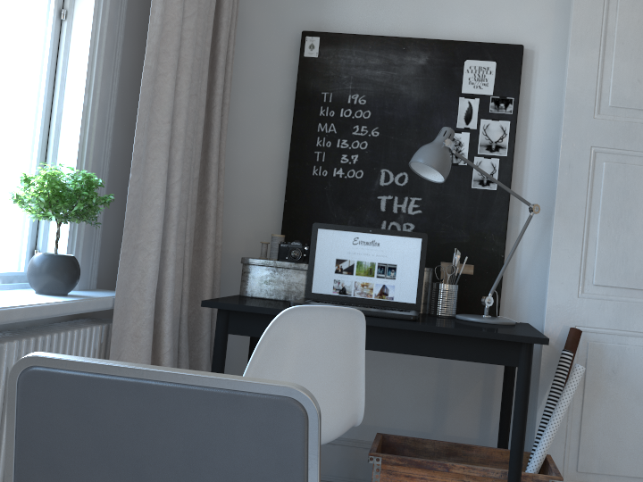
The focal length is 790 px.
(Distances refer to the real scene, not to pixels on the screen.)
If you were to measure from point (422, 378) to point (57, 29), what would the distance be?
1966mm

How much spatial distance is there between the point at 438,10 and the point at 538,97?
57cm

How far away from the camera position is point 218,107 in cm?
320

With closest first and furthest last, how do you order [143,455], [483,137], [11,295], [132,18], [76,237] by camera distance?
[143,455], [11,295], [76,237], [132,18], [483,137]

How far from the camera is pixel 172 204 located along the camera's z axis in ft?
9.17

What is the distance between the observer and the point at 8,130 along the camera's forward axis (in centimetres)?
247

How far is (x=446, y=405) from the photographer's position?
3.34 metres

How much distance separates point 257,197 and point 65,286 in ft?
3.99

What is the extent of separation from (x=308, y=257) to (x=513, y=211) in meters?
0.91

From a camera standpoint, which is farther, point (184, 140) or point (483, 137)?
point (483, 137)

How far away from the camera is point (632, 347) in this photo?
122 inches

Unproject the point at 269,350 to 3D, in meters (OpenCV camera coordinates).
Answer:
(-0.14, 0.29, 2.11)

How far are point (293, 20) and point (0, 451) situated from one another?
2169 millimetres

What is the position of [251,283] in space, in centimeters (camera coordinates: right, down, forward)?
(-27, 16, 310)

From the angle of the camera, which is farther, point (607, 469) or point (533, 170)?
point (533, 170)

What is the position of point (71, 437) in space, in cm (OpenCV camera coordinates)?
(-33, 26, 107)

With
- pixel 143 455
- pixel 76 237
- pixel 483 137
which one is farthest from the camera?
pixel 483 137

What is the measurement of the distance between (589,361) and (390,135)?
1.23m

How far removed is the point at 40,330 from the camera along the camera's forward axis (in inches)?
92.9

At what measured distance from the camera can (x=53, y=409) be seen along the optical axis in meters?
1.07

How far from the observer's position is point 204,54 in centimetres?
312

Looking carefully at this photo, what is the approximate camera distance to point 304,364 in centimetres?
214
